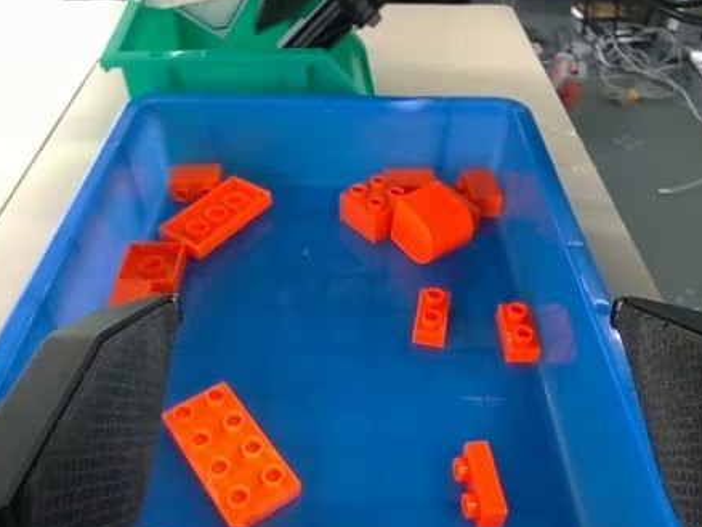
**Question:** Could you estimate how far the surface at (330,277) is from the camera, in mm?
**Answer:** 334 mm

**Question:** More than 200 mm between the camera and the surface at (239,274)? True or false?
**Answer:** True

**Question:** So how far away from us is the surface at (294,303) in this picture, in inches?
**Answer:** 12.6 in

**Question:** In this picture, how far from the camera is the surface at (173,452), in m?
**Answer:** 0.257 m

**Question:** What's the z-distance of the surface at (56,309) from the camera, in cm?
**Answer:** 25.9 cm

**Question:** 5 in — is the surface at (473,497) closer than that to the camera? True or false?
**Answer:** False

